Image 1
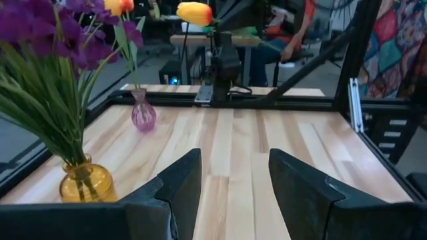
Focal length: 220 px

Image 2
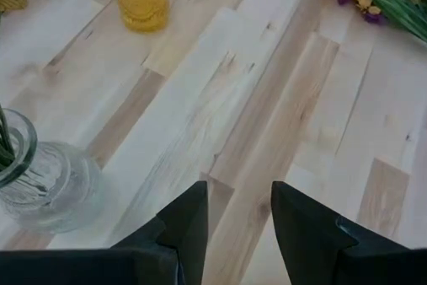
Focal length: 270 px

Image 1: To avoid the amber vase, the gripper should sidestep right.
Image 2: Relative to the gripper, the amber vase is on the left.
